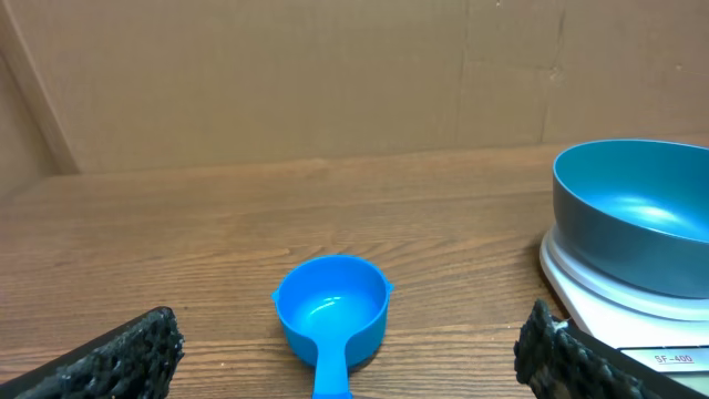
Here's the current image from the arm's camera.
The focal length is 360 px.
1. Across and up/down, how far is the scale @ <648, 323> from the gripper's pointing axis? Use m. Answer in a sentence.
In the gripper's frame, pointing the fingers straight at the scale @ <648, 323> calls for a shift of 0.214m right and 0.122m down.
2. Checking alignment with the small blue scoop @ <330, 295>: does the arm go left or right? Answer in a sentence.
Relative to the end effector, the small blue scoop @ <330, 295> falls on the left.
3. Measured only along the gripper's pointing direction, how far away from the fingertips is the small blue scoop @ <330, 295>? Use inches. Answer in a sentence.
Looking down the gripper's axis, the fingertips are behind the small blue scoop @ <330, 295> by 7.0in.
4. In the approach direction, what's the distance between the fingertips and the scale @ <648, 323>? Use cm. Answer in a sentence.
The approach-axis offset between the TCP and the scale @ <648, 323> is 12.4cm.
